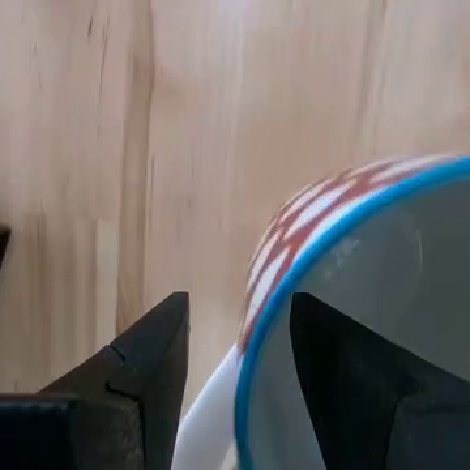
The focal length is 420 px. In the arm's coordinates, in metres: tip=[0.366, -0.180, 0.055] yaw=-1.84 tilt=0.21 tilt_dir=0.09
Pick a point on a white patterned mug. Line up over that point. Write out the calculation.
White patterned mug: pixel (456, 247)
Going straight down, the gripper lands at: (247, 312)
Gap right in the image ≈ 0.080 m
Gap up in the image ≈ 0.008 m
Image right, in the arm's axes = (cos(yaw), sin(yaw)) = (cos(-1.84), sin(-1.84)) = (-0.266, -0.964)
Image up, in the arm's axes = (-sin(yaw), cos(yaw)) = (0.964, -0.266)
Move = gap right * image right + gap up * image up = 0.080 * (-0.266, -0.964) + 0.008 * (0.964, -0.266) = (-0.014, -0.079) m
Target = tip + move = (0.366, -0.180) + (-0.014, -0.079) = (0.352, -0.259) m
Distance to move = sqrt((-0.014)^2 + (-0.079)^2) = 0.080 m
Lined up to begin with (within 0.02 m)? 0.080 >= 0.02, so no
